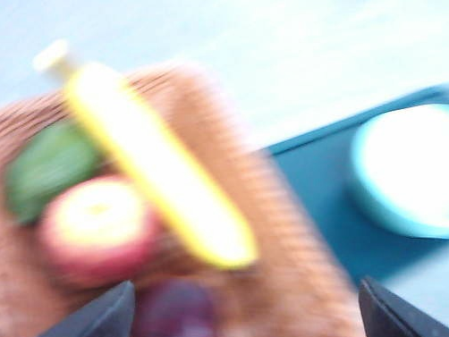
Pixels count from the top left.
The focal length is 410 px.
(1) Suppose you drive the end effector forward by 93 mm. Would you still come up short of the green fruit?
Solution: Yes.
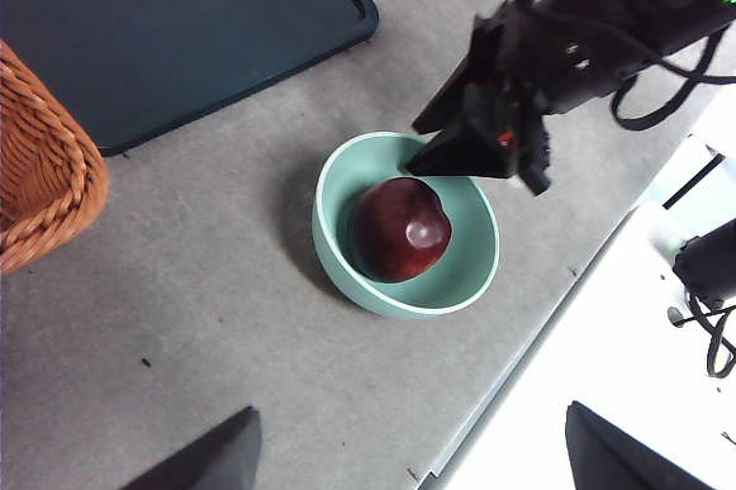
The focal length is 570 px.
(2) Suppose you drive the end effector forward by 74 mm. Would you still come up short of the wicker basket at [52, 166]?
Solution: Yes.
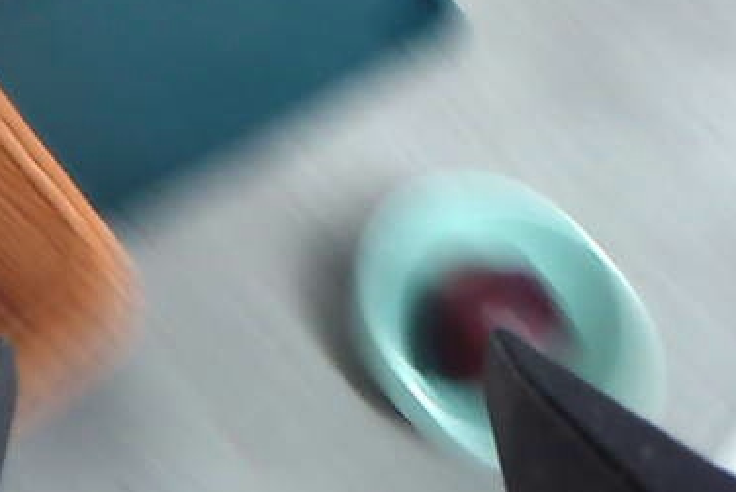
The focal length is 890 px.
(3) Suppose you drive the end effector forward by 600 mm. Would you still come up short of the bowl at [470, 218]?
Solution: No.
